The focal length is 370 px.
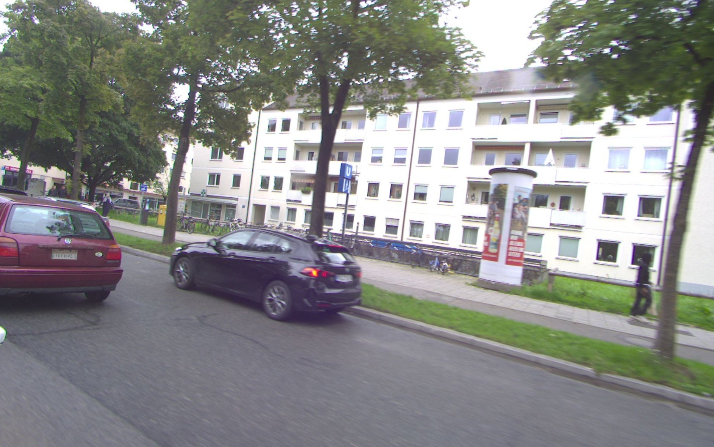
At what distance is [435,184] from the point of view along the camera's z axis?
30268mm

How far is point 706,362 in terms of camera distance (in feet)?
21.9

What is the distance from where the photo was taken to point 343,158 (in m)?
38.2

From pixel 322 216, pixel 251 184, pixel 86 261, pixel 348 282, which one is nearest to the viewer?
pixel 86 261

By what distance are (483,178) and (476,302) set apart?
21.9 metres

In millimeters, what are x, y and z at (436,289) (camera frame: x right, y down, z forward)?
(2356, 1897, 11128)

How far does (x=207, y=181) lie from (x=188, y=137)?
32.6 m

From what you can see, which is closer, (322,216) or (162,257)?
(322,216)

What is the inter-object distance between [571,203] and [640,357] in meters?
23.5

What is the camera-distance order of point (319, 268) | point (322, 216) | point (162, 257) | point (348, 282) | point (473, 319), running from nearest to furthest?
point (319, 268) < point (348, 282) < point (473, 319) < point (322, 216) < point (162, 257)

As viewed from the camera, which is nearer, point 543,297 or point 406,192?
point 543,297

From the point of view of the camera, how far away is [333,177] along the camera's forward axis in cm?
3651

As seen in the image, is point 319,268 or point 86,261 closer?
point 86,261

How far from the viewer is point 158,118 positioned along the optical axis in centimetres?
1407

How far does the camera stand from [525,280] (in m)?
13.4

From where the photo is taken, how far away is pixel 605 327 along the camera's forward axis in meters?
8.54

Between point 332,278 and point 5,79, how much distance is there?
2179cm

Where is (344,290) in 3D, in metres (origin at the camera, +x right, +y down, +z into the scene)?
(-0.21, 1.12, 6.42)

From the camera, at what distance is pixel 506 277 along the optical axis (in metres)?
12.4

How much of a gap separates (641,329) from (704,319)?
3036mm

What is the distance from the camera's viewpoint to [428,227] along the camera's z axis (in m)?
30.3

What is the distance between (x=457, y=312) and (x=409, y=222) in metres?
23.2

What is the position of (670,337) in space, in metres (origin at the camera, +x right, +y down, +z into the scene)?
(4.99, 1.75, 5.92)
